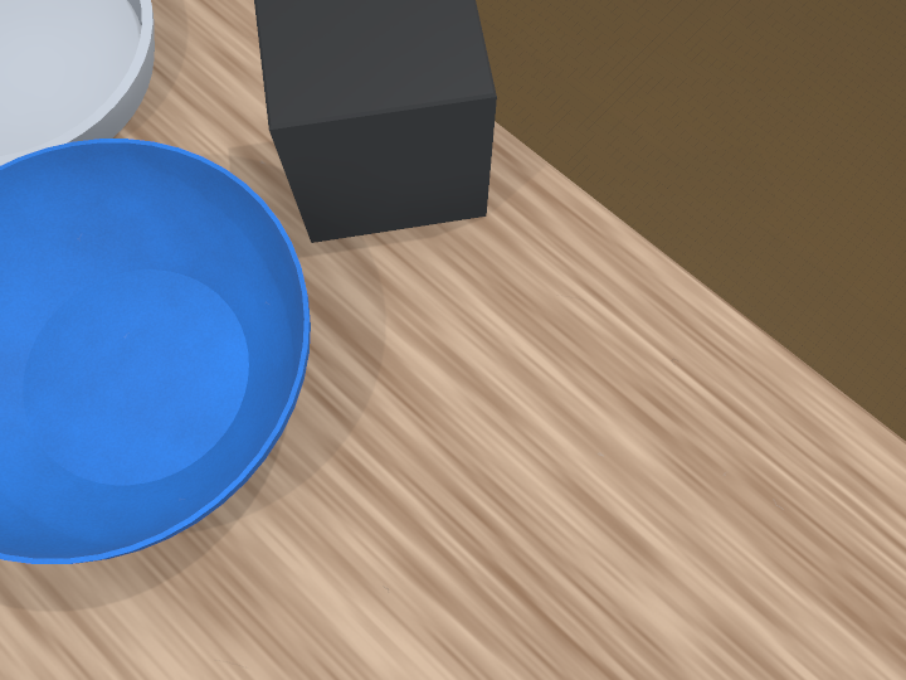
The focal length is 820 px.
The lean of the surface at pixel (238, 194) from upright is 12°.
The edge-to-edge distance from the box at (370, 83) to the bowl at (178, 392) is 9mm.
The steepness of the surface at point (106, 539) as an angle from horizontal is 59°.
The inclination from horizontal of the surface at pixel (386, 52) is 0°.
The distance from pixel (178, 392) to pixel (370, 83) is 116mm.
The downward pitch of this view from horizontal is 71°.
